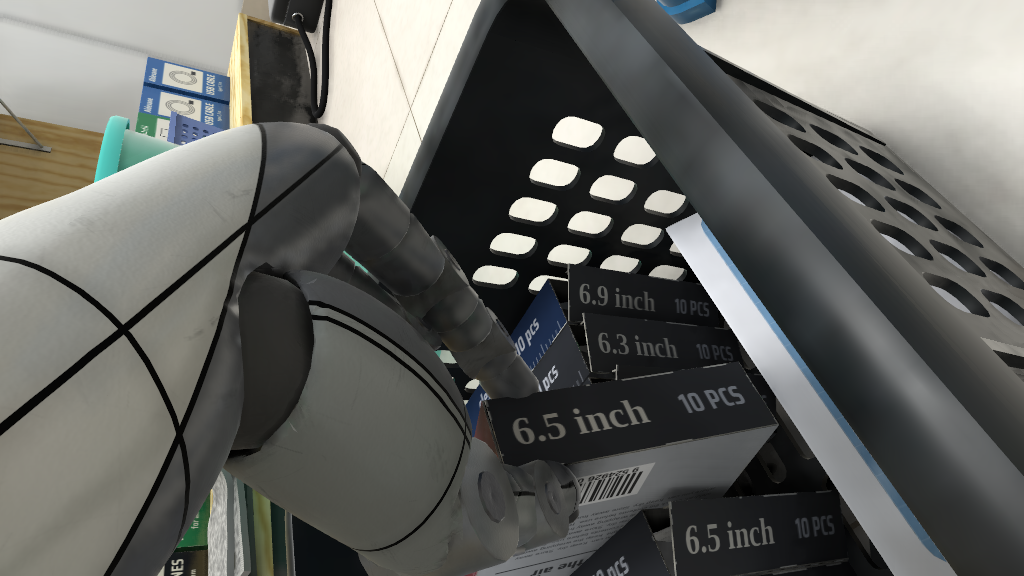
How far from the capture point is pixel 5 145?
4.234ft

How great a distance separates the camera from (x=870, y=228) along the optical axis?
0.345 feet

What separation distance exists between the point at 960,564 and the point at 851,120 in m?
0.237

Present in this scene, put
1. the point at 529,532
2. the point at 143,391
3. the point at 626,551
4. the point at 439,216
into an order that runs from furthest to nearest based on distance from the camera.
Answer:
1. the point at 439,216
2. the point at 626,551
3. the point at 529,532
4. the point at 143,391

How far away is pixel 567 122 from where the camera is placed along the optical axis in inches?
17.98

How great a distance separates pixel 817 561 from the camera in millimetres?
235

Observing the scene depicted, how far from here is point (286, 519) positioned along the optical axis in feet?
1.179

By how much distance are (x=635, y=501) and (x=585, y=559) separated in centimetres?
4.3

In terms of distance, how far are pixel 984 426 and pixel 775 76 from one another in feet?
0.874

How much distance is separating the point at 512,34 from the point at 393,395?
15.1 centimetres

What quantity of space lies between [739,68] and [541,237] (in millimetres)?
103

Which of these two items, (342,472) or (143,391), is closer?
(143,391)

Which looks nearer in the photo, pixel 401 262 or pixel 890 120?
pixel 401 262

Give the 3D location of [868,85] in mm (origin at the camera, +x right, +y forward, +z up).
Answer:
(144, 265, 82)

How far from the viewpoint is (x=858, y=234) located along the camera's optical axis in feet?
0.329

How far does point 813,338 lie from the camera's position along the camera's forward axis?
0.307 feet

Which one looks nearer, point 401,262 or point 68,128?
point 401,262

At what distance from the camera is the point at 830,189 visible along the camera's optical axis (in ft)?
0.364

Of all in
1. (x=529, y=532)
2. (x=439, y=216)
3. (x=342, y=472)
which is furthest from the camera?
(x=439, y=216)

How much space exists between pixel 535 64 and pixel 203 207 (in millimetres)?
155

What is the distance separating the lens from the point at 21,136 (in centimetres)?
132.6

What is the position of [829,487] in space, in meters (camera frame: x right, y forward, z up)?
(0.126, 0.260, -0.079)

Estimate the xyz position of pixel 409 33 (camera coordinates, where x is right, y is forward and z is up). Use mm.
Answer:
(-122, 780, 303)
